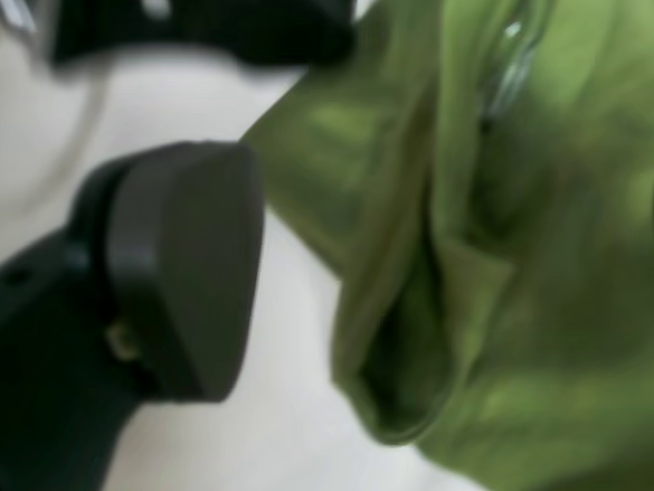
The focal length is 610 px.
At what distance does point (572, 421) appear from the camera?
7.34 inches

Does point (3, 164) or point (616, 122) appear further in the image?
point (3, 164)

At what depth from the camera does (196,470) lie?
246mm

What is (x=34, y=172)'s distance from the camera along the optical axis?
12.12 inches

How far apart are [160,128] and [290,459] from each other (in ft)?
0.49

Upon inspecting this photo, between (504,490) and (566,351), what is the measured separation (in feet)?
0.16

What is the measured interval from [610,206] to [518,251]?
34 mm

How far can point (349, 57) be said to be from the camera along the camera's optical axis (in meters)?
0.24

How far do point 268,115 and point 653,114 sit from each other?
14.8 centimetres

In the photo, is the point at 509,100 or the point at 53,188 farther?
the point at 53,188

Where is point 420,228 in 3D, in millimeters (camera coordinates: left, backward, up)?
(-33, -213, 6)

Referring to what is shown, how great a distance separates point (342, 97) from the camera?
0.785 feet

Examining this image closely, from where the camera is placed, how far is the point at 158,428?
25.6cm

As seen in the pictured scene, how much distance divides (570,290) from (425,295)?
0.164ft

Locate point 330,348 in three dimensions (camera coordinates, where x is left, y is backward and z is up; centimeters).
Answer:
(-0.2, -23.0, -3.7)

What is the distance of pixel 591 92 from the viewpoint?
0.20 meters

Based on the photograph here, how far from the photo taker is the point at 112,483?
0.26m

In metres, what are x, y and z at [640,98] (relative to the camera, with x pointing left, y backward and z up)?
(-0.106, -0.192, 0.050)

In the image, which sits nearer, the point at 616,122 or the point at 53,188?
the point at 616,122

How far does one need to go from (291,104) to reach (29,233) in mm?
136

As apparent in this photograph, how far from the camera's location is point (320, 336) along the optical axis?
0.23 m
